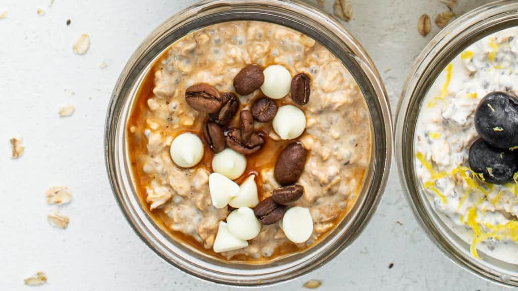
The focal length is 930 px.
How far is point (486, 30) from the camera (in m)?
0.259
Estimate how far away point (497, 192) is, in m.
0.259
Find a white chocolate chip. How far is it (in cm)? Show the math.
Pixel: (297, 224)
Edges: (296, 206), (299, 243)
Size in the image = √((299 − 296)² + (243 − 206)²) = 37 px
Actual size ≈ 1.0 cm
Distance from the camera = focal length × actual size ÷ size in the image = 930 × 1.0 ÷ 37 = 25.1 cm
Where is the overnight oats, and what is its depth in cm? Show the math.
Pixel: (249, 141)
Edges: (130, 113), (367, 170)
Size in the image = √((367 − 130)² + (170 − 113)²) = 244 px
Actual size ≈ 6.8 cm
Distance from the camera = focal length × actual size ÷ size in the image = 930 × 6.8 ÷ 244 = 25.9 cm
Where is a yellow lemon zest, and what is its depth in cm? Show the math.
Pixel: (475, 230)
Edges: (472, 207), (476, 257)
Size in the image = √((476 − 472)² + (257 − 207)²) = 50 px
Actual size ≈ 1.4 cm
Distance from the camera = focal length × actual size ÷ size in the image = 930 × 1.4 ÷ 50 = 26.0 cm
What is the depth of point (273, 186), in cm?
26.2
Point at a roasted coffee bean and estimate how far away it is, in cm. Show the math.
Pixel: (290, 164)
Edges: (281, 184), (300, 143)
Size in the image = √((300 − 281)² + (184 − 143)²) = 45 px
Actual size ≈ 1.3 cm
Distance from the camera = focal length × actual size ÷ size in the image = 930 × 1.3 ÷ 45 = 26.9 cm
